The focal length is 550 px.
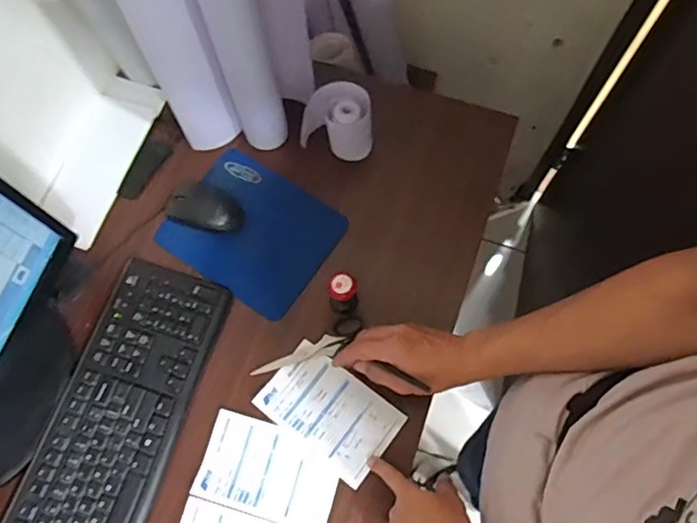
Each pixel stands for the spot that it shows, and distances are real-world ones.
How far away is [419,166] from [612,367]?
0.420 m

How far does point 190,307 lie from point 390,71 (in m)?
0.735

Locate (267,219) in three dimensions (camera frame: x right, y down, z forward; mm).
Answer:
(-112, -57, 763)

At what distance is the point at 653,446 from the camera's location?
35.1 cm

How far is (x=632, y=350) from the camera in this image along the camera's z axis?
45.5 centimetres

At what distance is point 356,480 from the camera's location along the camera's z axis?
64.6 centimetres

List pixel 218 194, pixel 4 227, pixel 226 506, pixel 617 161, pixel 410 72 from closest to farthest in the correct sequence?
pixel 4 227, pixel 226 506, pixel 218 194, pixel 410 72, pixel 617 161

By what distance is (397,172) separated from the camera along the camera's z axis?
810 mm

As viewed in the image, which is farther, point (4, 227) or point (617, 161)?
point (617, 161)

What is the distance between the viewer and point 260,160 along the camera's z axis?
79.7 centimetres

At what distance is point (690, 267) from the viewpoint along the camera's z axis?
0.411 m

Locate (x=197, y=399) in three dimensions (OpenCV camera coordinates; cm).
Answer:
(-18.7, 17.2, 67.3)

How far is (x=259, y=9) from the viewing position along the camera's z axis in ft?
2.127

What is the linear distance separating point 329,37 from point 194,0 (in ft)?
1.018

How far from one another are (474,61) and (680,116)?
489 mm

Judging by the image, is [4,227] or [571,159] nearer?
[4,227]

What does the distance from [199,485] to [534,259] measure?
1.146 metres

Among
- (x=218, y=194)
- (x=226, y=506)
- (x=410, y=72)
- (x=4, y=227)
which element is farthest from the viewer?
(x=410, y=72)

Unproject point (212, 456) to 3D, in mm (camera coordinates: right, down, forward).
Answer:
(-166, 238, 656)

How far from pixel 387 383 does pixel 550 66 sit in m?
0.829

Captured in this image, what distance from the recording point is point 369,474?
2.129 ft

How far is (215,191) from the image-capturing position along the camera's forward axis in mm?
765

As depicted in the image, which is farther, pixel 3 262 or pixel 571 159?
pixel 571 159
